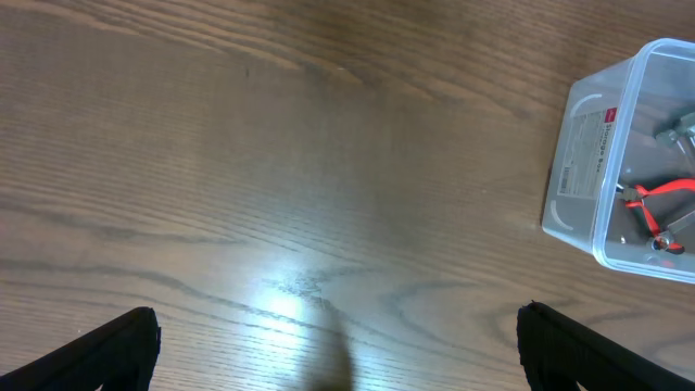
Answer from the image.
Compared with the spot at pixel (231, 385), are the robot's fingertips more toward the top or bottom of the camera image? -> top
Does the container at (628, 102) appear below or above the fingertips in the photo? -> above
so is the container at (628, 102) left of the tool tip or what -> no
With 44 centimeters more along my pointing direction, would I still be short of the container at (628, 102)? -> no
